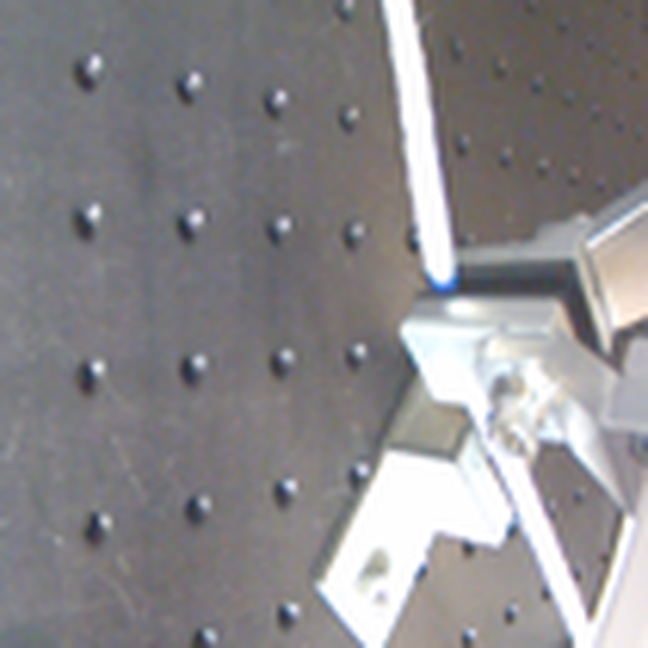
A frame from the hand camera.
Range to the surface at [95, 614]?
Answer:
13.3 centimeters
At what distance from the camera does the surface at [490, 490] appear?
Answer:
17.3 centimeters
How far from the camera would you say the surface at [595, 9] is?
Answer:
28.1 centimeters
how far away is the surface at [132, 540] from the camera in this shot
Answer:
13.9 centimeters
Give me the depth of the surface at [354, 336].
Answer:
18.0 centimeters
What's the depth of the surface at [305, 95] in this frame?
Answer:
17.1 centimeters
